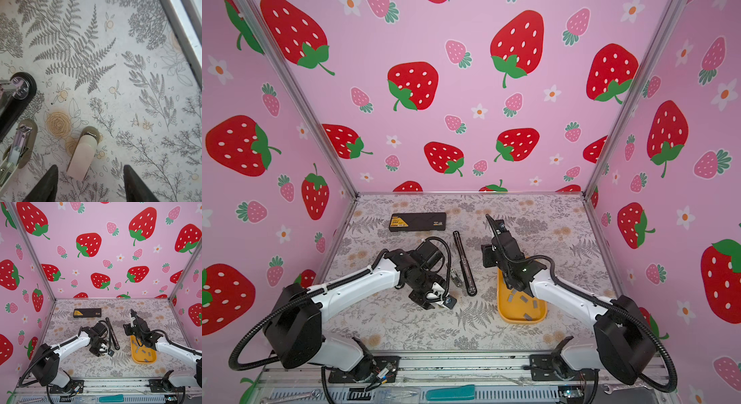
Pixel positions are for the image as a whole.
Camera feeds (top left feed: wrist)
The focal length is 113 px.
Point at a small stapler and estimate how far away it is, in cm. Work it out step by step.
Location: (81, 154)
Opposite edges: (75, 149), (94, 157)
Size in the image = sqrt((94 - 75)^2 + (157 - 149)^2) = 21 px
Actual size ≈ 2.2 cm
Distance from the camera = focal length * actual size / size in the image = 113 * 2.2 / 21 = 11.8 cm
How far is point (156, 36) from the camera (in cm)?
13.3
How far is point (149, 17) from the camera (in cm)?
13.1
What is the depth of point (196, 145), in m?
0.148
